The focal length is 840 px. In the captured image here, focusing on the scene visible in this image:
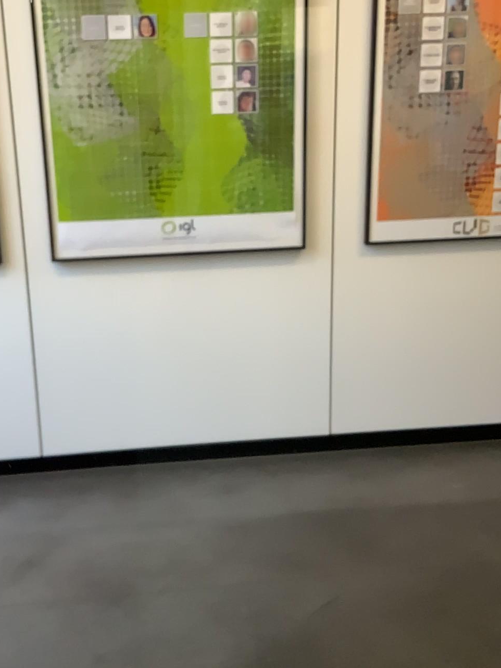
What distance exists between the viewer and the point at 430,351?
10.9 feet

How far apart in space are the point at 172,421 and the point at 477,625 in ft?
4.15

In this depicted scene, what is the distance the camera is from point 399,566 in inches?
106

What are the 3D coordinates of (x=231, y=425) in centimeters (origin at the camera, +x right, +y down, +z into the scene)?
(-7, 35, 326)

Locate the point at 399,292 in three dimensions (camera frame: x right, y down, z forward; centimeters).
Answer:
(56, -16, 321)

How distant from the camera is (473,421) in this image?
3.46 m

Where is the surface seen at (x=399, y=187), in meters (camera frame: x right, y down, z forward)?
(0.54, -0.53, 3.05)

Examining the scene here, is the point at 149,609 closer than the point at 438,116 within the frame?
Yes

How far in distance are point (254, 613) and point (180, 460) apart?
0.85m

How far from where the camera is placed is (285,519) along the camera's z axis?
116 inches

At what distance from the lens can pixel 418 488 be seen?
314 cm

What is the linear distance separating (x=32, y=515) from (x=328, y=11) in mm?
2367

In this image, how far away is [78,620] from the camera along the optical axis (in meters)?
2.42

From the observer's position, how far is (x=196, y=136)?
287 cm

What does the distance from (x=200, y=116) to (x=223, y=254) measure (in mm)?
489

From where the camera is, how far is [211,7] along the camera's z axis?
9.00ft

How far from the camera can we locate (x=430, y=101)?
296 centimetres

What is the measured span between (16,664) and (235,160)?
171 centimetres

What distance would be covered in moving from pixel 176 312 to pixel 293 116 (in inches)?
31.9
